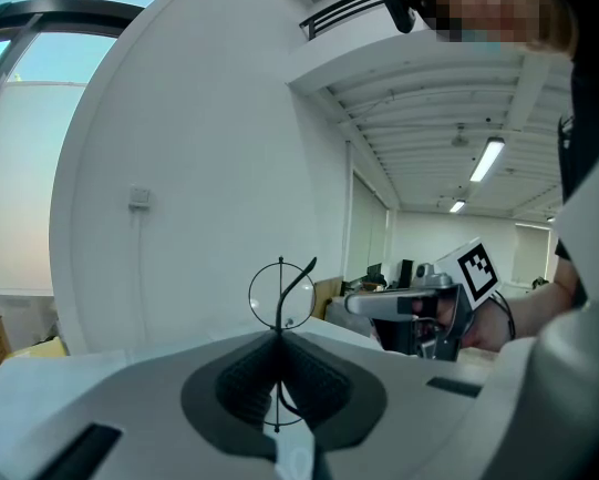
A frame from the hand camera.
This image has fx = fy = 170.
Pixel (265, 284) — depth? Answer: 40.7 inches or so.
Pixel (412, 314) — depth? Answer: 6.4 inches or so.
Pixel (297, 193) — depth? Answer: 49.4 inches or so.
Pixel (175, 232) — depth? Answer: 24.2 inches or so.
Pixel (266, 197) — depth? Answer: 40.1 inches or so.
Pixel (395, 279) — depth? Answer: 178.9 inches or so.
